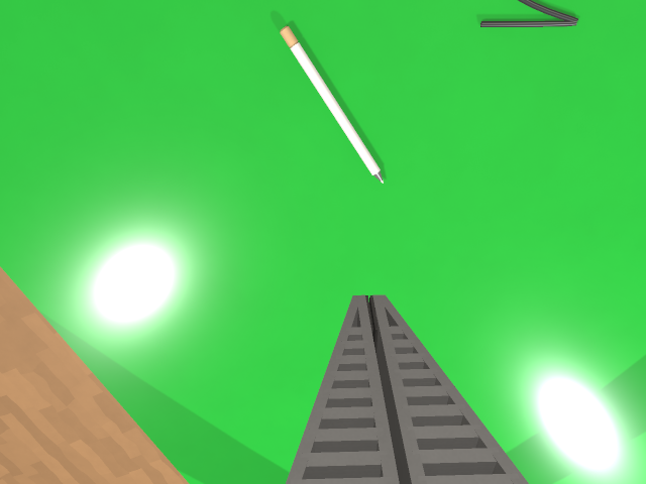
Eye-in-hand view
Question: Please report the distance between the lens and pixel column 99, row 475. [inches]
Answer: About 61.4 in.

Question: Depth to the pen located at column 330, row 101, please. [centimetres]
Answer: About 30.1 cm.

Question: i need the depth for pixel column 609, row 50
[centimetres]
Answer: About 28.9 cm.

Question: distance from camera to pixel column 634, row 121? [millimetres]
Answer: About 306 mm.

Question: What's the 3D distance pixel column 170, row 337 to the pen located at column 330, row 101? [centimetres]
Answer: About 24.6 cm.

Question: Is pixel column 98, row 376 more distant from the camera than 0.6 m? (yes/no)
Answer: No.

